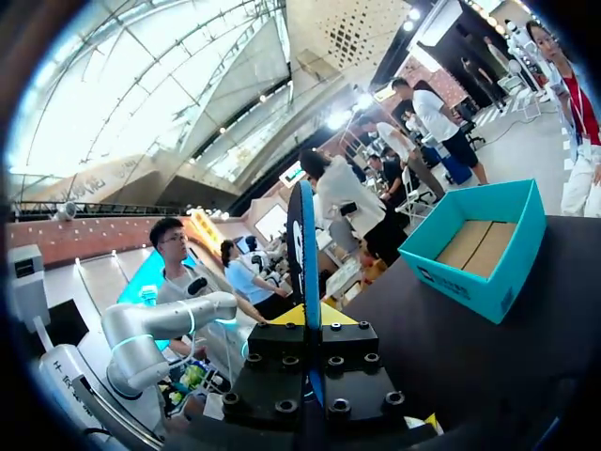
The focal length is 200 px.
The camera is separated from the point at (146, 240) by 268 cm.
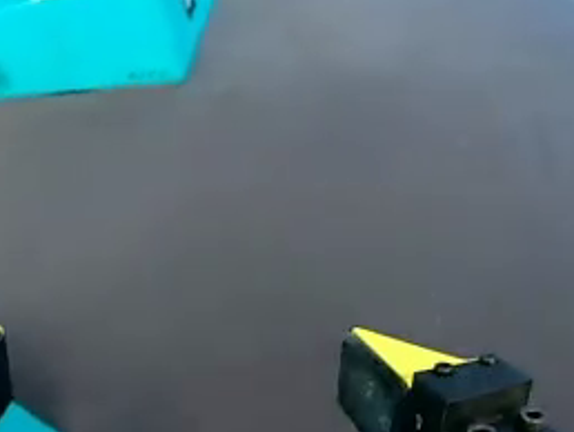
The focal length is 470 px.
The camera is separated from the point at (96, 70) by 52 cm.
